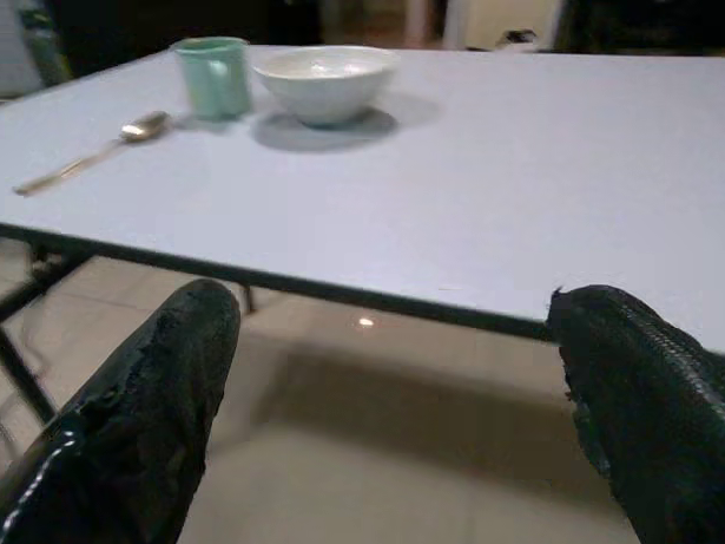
From where the picture was taken, the tiled floor near (375, 461) is about 94 cm away.
distance from the tiled floor near (375, 461) to the surface at (379, 130) is roughly 68 cm
The surface at (134, 446) lies at roughly 6 cm from the camera.
Judging by eye, the surface at (209, 142) is 50 cm from the camera.
The estimated depth of the surface at (516, 293) from the camera is 28 cm.
The estimated depth of the surface at (634, 404) from the camera is 7 cm.
